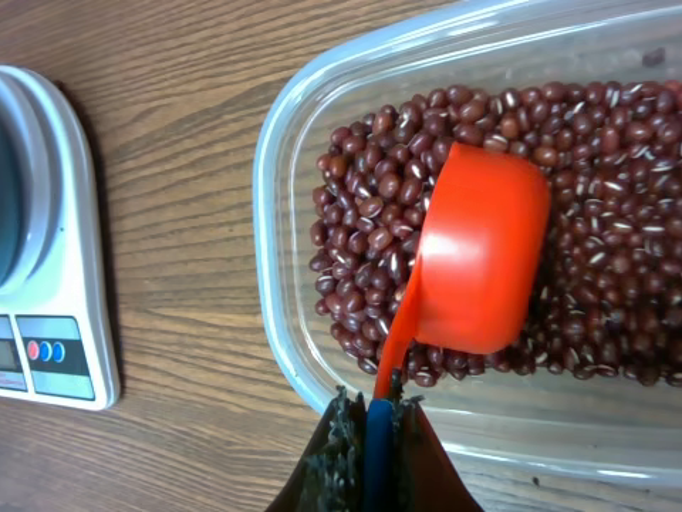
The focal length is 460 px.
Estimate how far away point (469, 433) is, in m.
0.196
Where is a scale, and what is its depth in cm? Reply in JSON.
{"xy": [37, 329], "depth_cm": 29.3}
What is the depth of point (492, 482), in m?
0.194
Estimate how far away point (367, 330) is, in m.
0.147
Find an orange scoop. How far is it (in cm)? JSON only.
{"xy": [463, 307], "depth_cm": 12.0}
